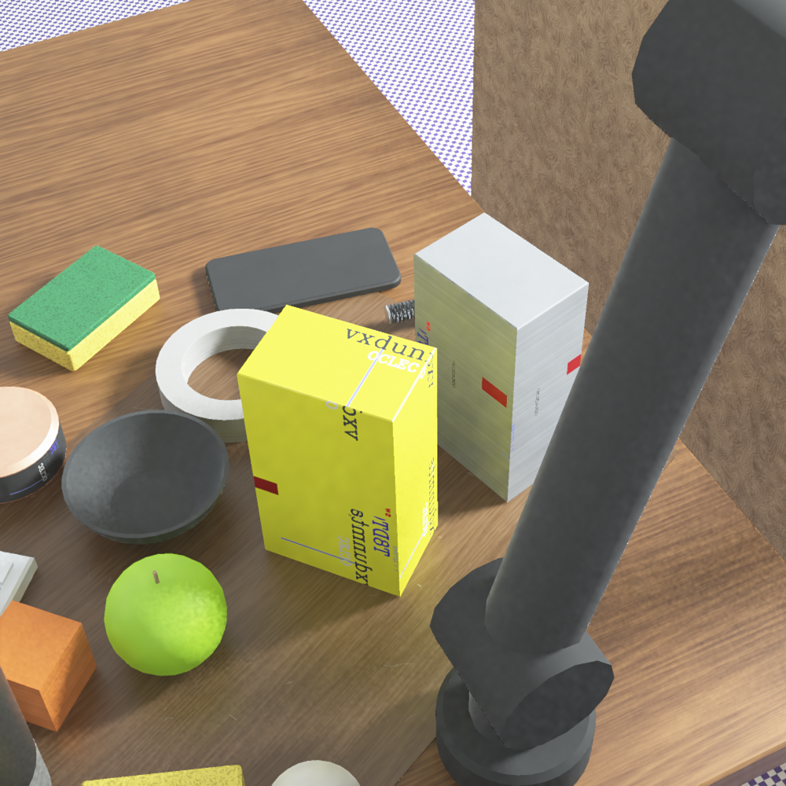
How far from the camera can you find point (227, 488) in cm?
91.2

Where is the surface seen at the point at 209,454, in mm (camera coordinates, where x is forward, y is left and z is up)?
(906, 125, -42)

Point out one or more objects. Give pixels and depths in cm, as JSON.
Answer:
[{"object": "sponge", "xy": [84, 307], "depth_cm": 100.3}]

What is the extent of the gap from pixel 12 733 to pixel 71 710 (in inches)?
4.23

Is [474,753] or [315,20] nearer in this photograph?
[474,753]

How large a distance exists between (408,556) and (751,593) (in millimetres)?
219

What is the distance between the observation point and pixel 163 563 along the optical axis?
2.590ft

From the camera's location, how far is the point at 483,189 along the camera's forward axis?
1.693 metres

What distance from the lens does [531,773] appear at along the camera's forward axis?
72.4 cm

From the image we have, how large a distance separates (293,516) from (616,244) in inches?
27.66

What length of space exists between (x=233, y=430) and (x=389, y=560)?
173mm

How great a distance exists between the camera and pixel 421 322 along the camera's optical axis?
863 millimetres

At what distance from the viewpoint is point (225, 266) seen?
1.059m

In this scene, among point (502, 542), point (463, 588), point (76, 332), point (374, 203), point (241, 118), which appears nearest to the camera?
point (463, 588)

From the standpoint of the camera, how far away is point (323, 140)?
46.69 inches

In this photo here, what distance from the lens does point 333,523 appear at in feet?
2.687

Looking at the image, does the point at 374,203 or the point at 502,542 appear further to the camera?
the point at 374,203

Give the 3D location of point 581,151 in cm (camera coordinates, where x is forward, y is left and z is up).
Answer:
(142.2, -20.2, 25.9)
